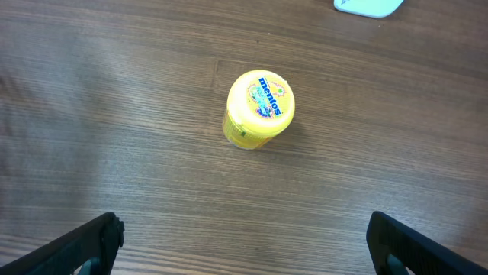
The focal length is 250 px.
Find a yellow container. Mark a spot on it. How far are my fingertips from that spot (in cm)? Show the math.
Where the fingertips would meet: pixel (241, 225), depth ≈ 9.5 cm
Yellow container: pixel (260, 111), depth ≈ 19.4 cm
Forward = object depth − fingertip depth = 19.4 − 9.5 = 9.9 cm
Right of the fingertips ≈ 1.4 cm
Down from the fingertips ≈ -5.4 cm
Total distance = √(forward² + right² + down²) = √(9.9² + 1.4² + (-5.4)²) = 11.4 cm
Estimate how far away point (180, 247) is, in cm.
25.4
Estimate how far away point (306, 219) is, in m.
0.278
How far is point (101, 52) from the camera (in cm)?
28.3
